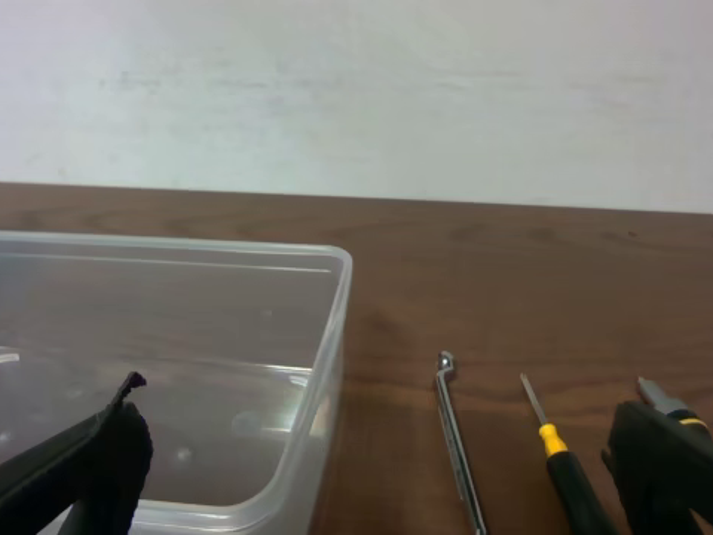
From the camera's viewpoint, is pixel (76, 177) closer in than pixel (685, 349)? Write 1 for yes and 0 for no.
0

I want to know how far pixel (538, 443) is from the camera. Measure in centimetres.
Roughly 29.5cm from the viewpoint.

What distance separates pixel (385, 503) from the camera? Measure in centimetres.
It's 26.6cm away.

